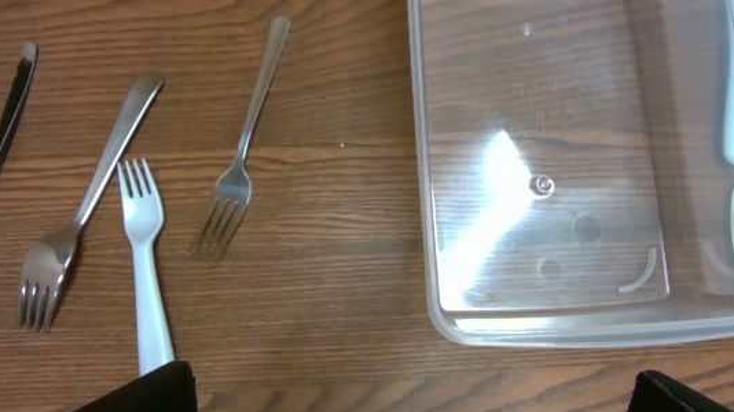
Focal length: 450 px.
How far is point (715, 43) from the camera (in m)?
0.34
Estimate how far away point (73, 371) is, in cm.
27.5
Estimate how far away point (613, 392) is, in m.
0.29
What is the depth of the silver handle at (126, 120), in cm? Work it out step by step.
Real span ≈ 10.2 cm
Edges: (81, 204), (153, 73)
Span in the image = √((153 − 81)² + (204 − 73)²) = 149 px
Distance from the camera = focal length × real span / span in the image = 450 × 10.2 / 149 = 30.8 cm
